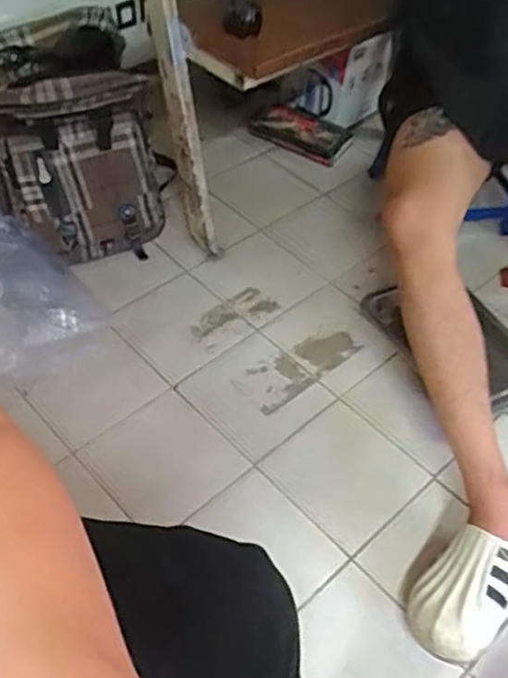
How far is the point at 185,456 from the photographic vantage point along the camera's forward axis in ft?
3.40

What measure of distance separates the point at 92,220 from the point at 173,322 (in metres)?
0.22

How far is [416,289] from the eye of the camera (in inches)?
36.47

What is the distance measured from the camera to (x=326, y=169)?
4.642 ft

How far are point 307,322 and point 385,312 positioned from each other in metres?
0.14

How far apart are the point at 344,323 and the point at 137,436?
412mm

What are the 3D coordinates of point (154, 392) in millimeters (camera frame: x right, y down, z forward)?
(-162, 88, 1090)

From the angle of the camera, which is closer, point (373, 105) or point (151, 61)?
point (151, 61)

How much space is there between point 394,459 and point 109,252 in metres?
0.60

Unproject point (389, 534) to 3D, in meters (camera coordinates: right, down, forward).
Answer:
(0.194, 0.280, 0.960)

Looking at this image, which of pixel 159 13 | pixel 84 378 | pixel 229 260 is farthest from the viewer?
pixel 229 260

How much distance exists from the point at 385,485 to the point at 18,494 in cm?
79.3

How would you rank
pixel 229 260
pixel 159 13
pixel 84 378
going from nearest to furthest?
pixel 159 13 → pixel 84 378 → pixel 229 260

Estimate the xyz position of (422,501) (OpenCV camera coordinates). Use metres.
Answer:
(0.252, 0.243, 1.005)

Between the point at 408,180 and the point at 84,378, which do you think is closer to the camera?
the point at 408,180

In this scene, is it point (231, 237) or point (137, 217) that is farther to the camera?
point (231, 237)

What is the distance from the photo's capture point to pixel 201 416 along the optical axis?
1.06 meters

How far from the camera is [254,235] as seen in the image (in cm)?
130.1

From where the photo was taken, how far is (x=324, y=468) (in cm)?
102.8

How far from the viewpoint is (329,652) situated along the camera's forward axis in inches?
38.11

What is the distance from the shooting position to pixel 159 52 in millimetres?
1021

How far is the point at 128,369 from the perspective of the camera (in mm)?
1102

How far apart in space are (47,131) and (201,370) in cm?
45.8
